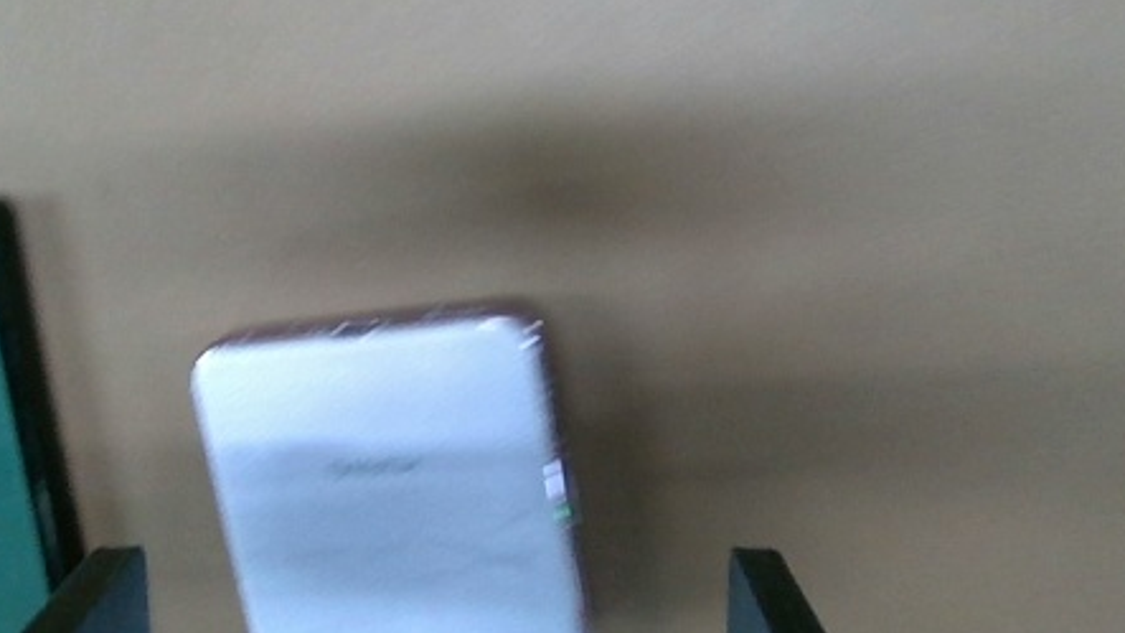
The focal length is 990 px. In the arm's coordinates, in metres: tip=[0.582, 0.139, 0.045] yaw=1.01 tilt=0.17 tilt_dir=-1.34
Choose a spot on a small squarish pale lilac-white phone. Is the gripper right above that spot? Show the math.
Small squarish pale lilac-white phone: at (389, 499)
Going straight down, the gripper lands at: (473, 462)
Gap right in the picture: about -0.018 m
Gap up in the picture: about -0.010 m
Picture right, in the arm's axes = (cos(yaw), sin(yaw)) = (cos(1.01), sin(1.01)) = (0.532, 0.847)
Picture up, in the arm's axes = (-sin(yaw), cos(yaw)) = (-0.847, 0.532)
Move = gap right * picture right + gap up * picture up = -0.018 * (0.532, 0.847) + (-0.010) * (-0.847, 0.532) = (-0.001, -0.021) m
New position = tip + move = (0.582, 0.139) + (-0.001, -0.021) = (0.581, 0.118) m
Length of the move = sqrt((-0.001)^2 + (-0.021)^2) = 0.021 m
Lined up (within 0.02 m)? 0.021 >= 0.02, so no
